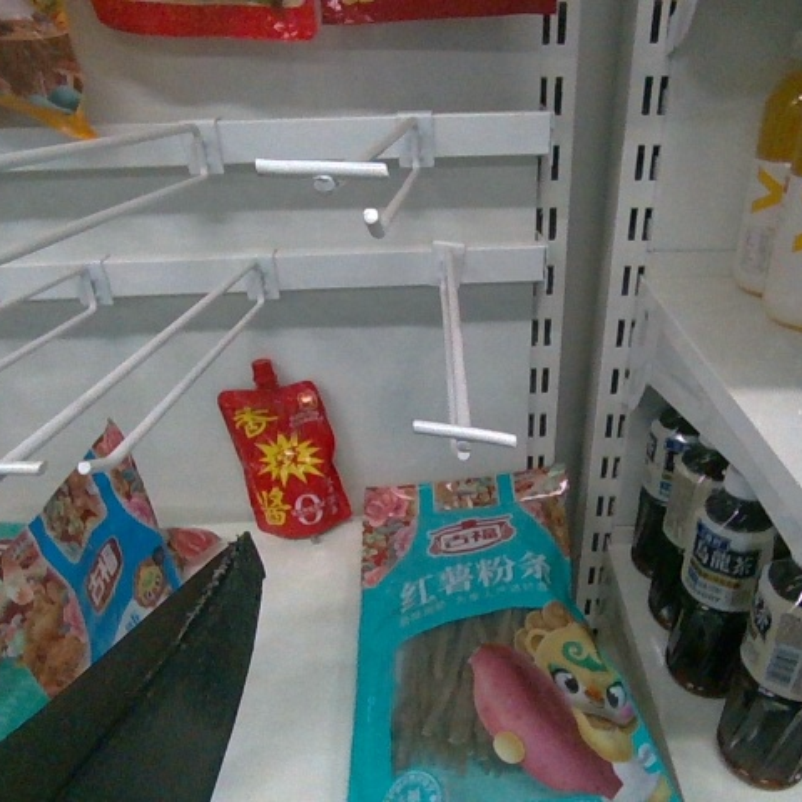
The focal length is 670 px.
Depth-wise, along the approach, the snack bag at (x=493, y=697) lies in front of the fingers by 20.5 cm.
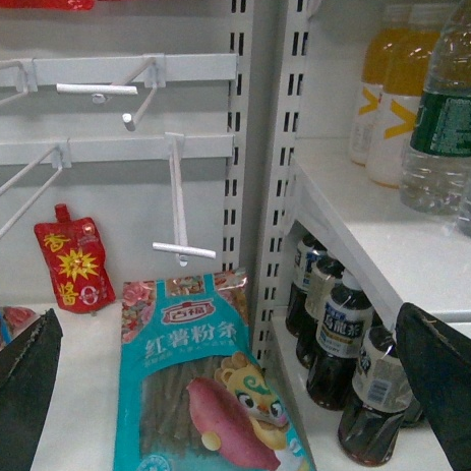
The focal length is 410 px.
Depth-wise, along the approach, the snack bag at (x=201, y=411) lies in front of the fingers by 20.2 cm.
